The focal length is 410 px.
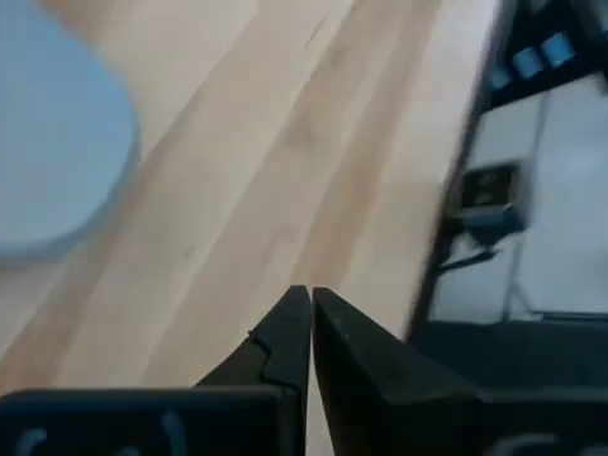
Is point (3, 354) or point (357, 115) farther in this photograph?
point (357, 115)

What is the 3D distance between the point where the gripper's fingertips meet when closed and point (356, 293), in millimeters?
146

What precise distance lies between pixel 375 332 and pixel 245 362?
0.086ft

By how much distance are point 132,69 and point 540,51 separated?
59.7 cm

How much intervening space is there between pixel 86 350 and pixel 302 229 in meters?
0.123

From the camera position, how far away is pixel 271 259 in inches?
8.38

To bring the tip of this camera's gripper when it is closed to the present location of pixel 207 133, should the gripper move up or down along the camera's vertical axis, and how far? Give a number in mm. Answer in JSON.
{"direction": "up", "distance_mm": 66}

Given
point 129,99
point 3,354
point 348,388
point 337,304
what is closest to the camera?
point 348,388

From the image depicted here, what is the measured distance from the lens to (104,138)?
16.3cm

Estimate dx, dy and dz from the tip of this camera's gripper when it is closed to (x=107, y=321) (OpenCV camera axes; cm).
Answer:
(-7.9, 1.7, 4.6)

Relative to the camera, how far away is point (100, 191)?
0.160 meters

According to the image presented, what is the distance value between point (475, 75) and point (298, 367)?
37.7 centimetres

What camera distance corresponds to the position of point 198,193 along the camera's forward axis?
189 millimetres

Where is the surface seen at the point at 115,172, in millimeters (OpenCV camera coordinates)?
(-78, -23, 165)

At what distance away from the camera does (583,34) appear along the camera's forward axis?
0.558 meters

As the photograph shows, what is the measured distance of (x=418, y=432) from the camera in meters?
0.046

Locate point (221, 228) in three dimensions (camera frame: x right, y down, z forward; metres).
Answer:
(-0.040, 0.000, 0.195)

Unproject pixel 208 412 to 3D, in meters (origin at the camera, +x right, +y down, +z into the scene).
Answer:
(-0.008, 0.016, 0.034)

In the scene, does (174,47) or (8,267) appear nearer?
(8,267)

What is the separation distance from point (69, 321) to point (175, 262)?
48 millimetres

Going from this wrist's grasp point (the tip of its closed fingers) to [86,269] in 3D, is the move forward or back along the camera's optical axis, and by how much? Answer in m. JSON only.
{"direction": "forward", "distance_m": 0.043}

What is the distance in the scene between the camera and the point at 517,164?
28.1cm

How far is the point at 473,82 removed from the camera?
36.7 centimetres

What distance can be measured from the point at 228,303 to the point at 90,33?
0.430 ft

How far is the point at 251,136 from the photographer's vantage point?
212 mm

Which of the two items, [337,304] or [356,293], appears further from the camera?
[356,293]

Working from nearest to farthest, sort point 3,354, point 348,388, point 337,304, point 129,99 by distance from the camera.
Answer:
1. point 348,388
2. point 337,304
3. point 3,354
4. point 129,99
